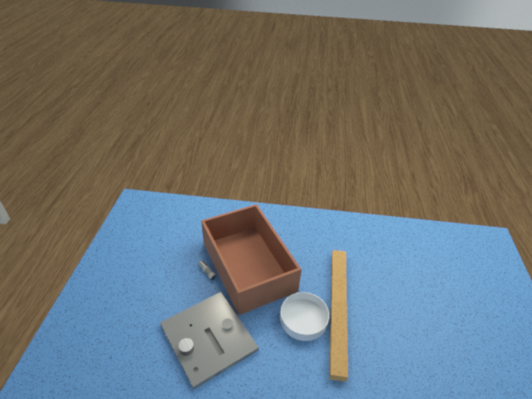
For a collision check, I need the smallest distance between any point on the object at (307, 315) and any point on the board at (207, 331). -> 6.2 cm
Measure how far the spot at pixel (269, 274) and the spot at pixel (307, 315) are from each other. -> 12.1 cm
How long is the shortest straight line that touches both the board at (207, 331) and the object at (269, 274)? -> 0.6 cm
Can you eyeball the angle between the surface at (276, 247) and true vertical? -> 0°
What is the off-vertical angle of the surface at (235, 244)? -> 90°
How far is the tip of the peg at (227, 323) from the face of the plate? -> 0.7 cm
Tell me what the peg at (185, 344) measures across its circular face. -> 2.6 cm
